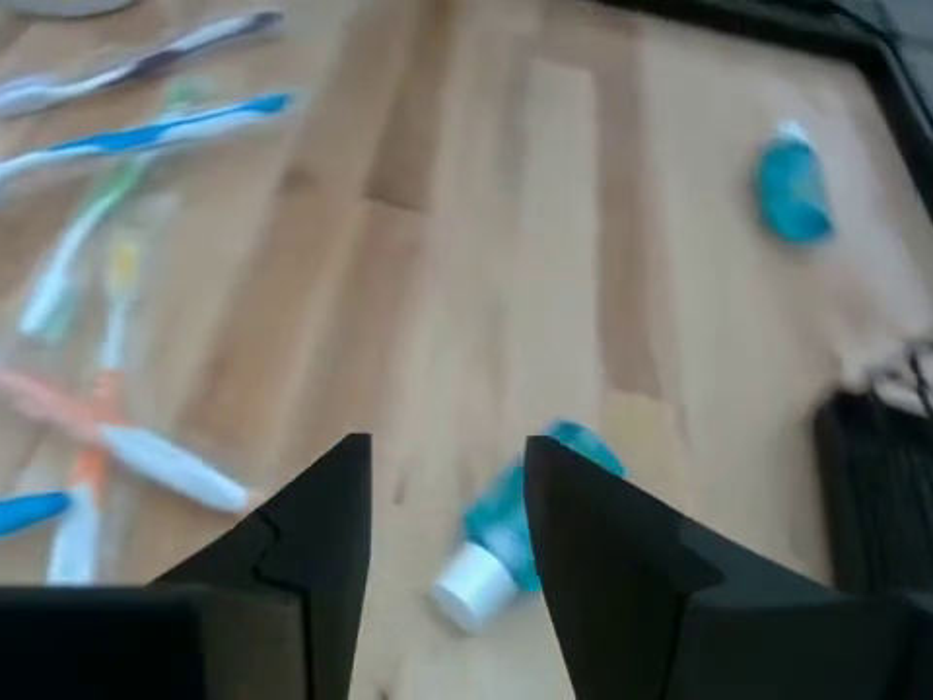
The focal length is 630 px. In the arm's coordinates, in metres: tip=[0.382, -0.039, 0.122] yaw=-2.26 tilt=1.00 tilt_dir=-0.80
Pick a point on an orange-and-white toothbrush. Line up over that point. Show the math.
Orange-and-white toothbrush: pixel (166, 463)
Going straight down, the gripper lands at: (354, 632)
Error right in the image ≈ -0.074 m
Error up in the image ≈ 0.055 m
Image right, in the arm's axes = (cos(yaw), sin(yaw)) = (cos(-2.26), sin(-2.26)) = (-0.636, -0.772)
Image up, in the arm's axes = (-sin(yaw), cos(yaw)) = (0.772, -0.636)
Move = error right · image right + error up · image up = -0.074 · (-0.636, -0.772) + 0.055 · (0.772, -0.636) = (0.090, 0.022) m
Target = tip + move = (0.382, -0.039) + (0.090, 0.022) = (0.472, -0.017) m
Distance to move = √(0.090² + 0.022²) = 0.093 m
Lined up before moving (within 0.02 m)? 0.093 ≥ 0.02, so no
